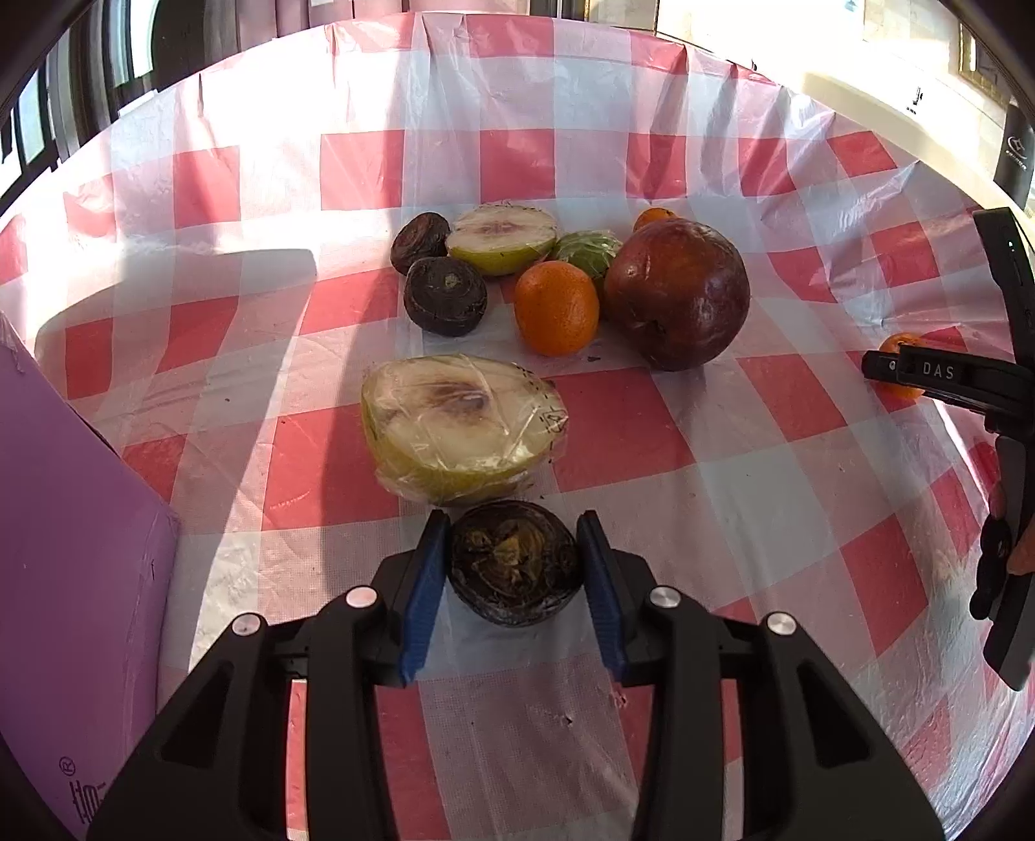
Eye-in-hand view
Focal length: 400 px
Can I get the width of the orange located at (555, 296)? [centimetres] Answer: 3.5 cm
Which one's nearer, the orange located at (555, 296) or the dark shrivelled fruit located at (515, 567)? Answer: The dark shrivelled fruit
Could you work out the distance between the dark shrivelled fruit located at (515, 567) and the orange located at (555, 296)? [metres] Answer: 0.104 m
